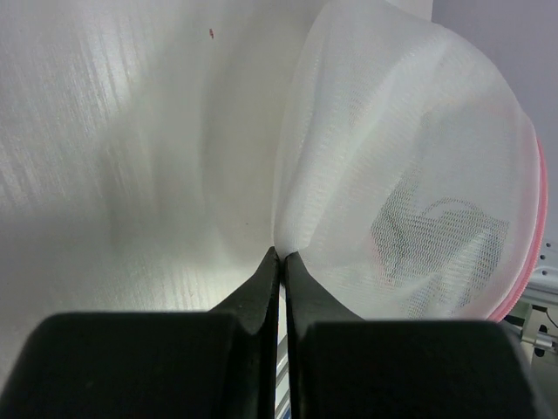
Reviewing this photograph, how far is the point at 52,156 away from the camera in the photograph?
0.098 metres

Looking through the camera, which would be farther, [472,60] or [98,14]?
[472,60]

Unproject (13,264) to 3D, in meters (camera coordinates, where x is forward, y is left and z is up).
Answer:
(0.094, 0.076, -0.015)

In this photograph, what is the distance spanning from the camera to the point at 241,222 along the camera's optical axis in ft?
0.613

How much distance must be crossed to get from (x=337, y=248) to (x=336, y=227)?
10mm

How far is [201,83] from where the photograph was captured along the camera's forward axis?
144mm

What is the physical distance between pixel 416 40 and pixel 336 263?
0.111 meters

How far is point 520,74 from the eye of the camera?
58.6cm

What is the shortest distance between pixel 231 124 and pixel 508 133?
0.132 m

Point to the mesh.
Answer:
(410,175)

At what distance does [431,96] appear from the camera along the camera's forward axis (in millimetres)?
162

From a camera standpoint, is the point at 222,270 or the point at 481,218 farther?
the point at 222,270

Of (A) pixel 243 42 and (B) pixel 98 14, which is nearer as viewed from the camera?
(B) pixel 98 14

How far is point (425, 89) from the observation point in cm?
16.1

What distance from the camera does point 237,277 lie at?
19.3cm

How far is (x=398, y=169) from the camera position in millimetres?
162

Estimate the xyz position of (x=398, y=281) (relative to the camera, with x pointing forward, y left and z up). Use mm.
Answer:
(163, -55, -34)

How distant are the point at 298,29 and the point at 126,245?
163mm
